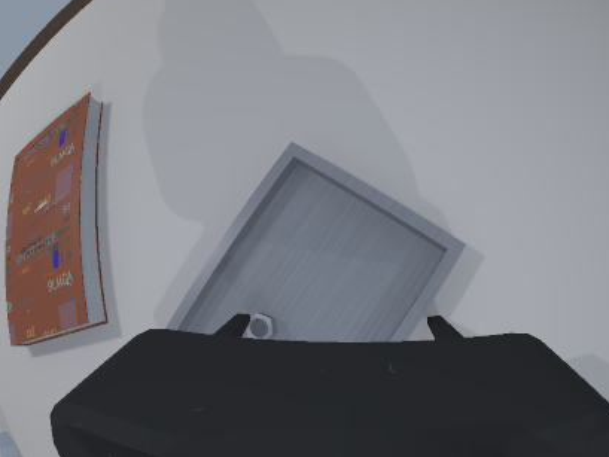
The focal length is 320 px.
Please tell me the depth of the nut at <253, 326> as seen from the camera. I need it in centimeters.

14.9

Please tell me the depth of the surface at <192, 271> as seen from the camera. I need it in centimeters.

16.9

Please tell me the depth of the book at <55, 231> as seen from the camera. I need it in centimeters.

18.3

Please tell me the depth of the tray at <320, 259> as seen from the camera. I need it in centimeters.

15.1

Please tell me the depth of the surface at <417, 136> as seen from the camera. I need it in centimeters.

15.8

Please tell me the depth of the surface at <48, 54> as seen from the camera. I need it in centimeters.

30.9

The surface at <130, 85> and the surface at <73, 256>: which is further from the camera?

surface at <130, 85>

